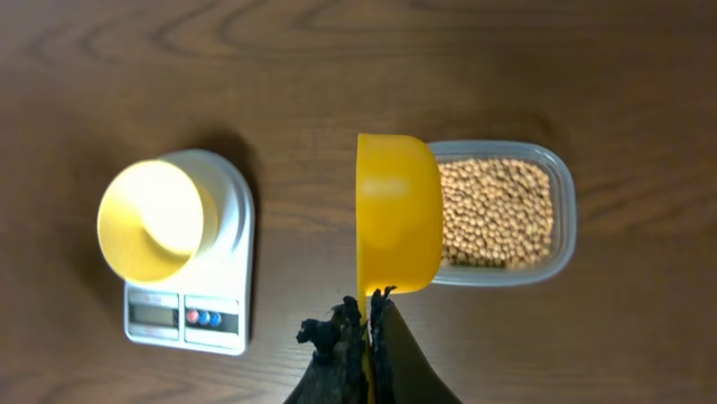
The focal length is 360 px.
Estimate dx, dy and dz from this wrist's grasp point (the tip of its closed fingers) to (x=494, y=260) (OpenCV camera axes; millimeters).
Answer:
(120, 18, 217)

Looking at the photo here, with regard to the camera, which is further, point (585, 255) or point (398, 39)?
point (398, 39)

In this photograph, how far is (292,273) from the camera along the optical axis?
1.326 ft

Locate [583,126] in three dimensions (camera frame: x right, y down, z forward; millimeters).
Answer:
(228, -73, 360)

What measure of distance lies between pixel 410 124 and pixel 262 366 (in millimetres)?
312

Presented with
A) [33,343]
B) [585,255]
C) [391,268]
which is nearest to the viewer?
[391,268]

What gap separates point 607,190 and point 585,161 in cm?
3.5

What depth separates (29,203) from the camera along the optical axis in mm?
483

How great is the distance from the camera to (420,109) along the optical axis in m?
0.39

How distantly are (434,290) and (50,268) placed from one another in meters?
0.48

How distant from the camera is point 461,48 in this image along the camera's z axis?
0.39m

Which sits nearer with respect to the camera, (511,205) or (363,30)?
(511,205)

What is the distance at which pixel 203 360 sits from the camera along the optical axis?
416 millimetres

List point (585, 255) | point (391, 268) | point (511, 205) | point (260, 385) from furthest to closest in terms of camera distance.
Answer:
1. point (260, 385)
2. point (585, 255)
3. point (511, 205)
4. point (391, 268)

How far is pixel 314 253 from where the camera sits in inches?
15.81

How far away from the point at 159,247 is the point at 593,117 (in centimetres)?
47.1

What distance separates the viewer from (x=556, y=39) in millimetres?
372

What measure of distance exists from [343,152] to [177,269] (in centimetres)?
21.3

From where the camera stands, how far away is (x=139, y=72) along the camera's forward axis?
46.7 centimetres

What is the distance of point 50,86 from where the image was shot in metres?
0.49

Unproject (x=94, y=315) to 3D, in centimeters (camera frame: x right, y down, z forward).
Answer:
(-32.4, 14.4, 44.8)

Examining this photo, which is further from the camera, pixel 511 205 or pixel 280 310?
pixel 280 310

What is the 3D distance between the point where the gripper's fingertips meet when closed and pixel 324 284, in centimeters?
30.9

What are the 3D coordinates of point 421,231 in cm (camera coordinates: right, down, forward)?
(1.8, 0.9, 9.8)

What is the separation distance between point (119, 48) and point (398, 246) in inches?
21.33

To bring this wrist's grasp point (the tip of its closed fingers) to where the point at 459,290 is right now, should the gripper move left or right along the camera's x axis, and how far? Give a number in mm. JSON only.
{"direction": "right", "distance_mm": 107}

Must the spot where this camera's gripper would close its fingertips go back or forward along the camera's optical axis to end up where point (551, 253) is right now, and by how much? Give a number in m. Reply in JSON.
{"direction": "forward", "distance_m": 0.203}
